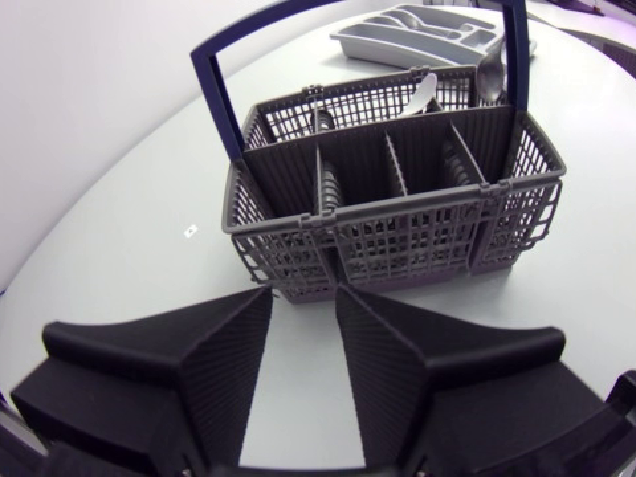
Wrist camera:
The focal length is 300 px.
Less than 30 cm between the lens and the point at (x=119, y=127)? no
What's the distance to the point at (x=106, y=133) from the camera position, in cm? 50.3 cm
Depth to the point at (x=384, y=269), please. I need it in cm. 20.9 cm
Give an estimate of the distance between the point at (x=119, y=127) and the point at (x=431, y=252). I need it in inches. 25.7 in
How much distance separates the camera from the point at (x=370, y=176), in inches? 9.0 in
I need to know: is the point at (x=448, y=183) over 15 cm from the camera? yes
